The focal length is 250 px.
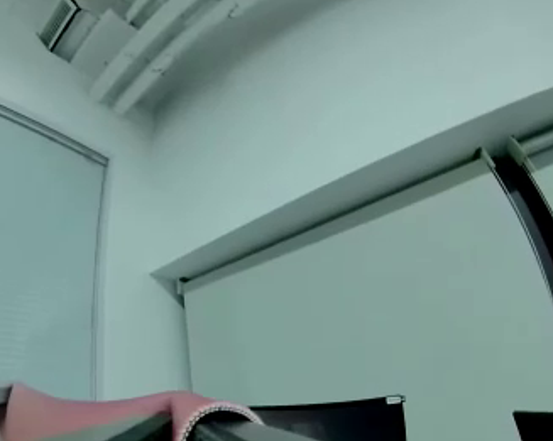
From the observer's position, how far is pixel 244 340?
891 mm

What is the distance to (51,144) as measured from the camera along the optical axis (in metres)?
0.864

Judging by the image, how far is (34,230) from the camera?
24.90 inches

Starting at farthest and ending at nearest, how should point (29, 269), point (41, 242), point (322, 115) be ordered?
point (322, 115) → point (41, 242) → point (29, 269)

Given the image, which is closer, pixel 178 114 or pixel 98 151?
pixel 98 151

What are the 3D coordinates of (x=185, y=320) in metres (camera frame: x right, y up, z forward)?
(-0.426, -0.481, 1.121)

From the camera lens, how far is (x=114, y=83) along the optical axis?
48.81 inches

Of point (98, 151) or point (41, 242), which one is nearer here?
point (41, 242)

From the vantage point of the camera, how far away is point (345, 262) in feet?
2.878

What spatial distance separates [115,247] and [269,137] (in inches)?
30.66

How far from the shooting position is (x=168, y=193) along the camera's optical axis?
1.231 m

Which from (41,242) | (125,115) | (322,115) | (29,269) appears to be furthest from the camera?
(125,115)

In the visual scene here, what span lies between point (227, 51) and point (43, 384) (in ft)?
6.407

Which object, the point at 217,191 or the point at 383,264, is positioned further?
the point at 217,191

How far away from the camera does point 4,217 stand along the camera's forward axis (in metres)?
0.544

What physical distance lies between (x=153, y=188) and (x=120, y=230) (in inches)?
15.63

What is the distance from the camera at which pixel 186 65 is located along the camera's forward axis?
5.547 ft

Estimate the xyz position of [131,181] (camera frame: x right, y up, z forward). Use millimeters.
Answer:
(-737, 240, 1218)

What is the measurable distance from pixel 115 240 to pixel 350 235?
0.921m

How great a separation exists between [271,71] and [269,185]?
64.7 centimetres

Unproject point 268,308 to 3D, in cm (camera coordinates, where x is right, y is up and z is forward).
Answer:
(-2.0, -31.6, 91.4)

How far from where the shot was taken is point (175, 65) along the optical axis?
166.4cm

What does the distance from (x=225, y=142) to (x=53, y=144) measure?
791 millimetres
